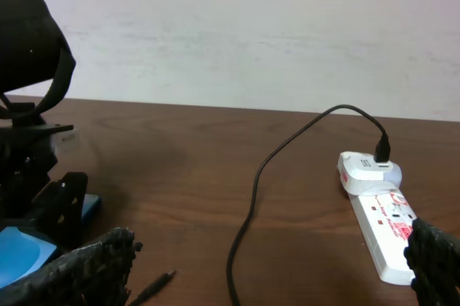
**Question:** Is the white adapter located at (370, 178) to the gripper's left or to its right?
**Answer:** Right.

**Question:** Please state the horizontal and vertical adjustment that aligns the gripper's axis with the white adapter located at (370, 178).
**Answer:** You'd move 131 mm to the right and 100 mm down.

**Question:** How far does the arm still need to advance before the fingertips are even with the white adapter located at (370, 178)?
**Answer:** It's 225 mm.

